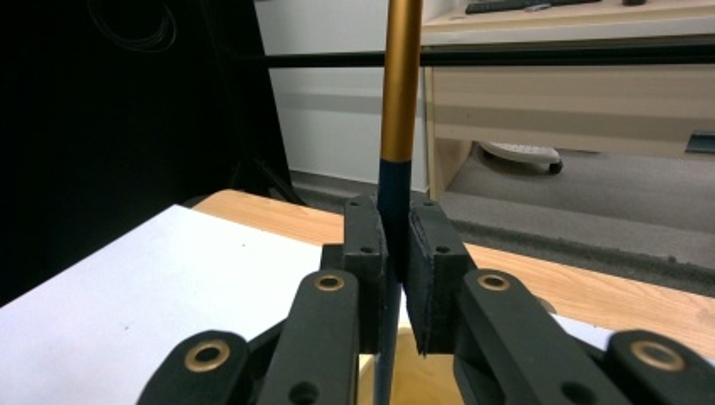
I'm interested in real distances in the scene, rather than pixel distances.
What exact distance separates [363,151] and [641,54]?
0.991 m

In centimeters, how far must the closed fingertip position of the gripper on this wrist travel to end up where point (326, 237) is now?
39.6

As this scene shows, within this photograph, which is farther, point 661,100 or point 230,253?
point 661,100

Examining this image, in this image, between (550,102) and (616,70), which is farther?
(550,102)

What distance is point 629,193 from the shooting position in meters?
1.453

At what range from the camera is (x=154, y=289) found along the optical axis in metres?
0.430

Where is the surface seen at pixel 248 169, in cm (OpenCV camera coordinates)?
(-44.1, -14.0, 150.7)

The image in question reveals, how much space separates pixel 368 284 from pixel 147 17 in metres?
1.314

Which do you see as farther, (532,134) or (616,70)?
(532,134)

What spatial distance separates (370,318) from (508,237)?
1.361 meters

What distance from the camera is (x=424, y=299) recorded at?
0.079 m

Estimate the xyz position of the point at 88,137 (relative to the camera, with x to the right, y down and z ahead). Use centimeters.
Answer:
(-74.0, -18.3, 100.4)

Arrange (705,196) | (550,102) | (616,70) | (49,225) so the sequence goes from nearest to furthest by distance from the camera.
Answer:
(49,225) < (616,70) < (550,102) < (705,196)

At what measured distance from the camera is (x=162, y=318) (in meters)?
0.389

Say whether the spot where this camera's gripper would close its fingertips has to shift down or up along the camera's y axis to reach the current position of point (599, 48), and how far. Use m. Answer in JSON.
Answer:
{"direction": "up", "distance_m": 0.358}

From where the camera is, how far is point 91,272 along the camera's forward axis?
474 mm

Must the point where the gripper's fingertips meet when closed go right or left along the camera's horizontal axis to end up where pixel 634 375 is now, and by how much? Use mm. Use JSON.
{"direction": "right", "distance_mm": 30}

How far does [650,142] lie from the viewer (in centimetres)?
107.0

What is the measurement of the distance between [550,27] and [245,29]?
3.177 ft

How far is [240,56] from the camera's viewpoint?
1300 millimetres

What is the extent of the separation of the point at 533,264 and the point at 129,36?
120.2 cm

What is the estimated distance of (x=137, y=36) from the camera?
106.6 centimetres

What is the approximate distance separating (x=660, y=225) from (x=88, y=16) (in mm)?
1884

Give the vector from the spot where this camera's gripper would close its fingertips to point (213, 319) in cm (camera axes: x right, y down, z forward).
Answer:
(-15.7, 11.2, 26.5)

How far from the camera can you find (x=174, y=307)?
400mm

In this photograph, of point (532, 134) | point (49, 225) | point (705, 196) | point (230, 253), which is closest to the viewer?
point (230, 253)

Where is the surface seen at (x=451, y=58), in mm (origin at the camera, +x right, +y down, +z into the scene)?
(254, -388, 973)
